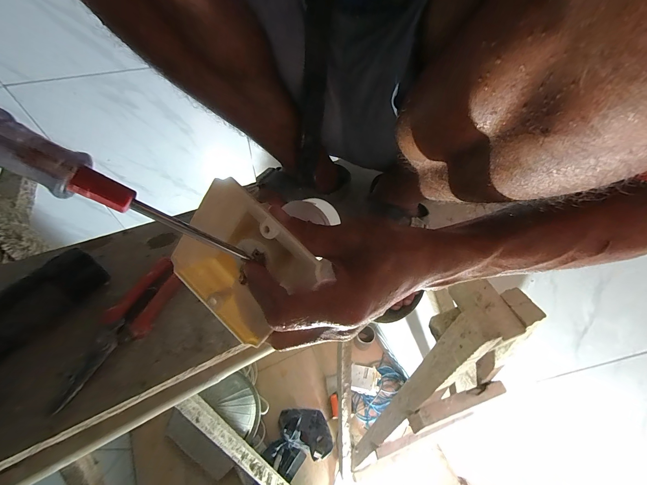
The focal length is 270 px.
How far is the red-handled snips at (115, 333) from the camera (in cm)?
30.2
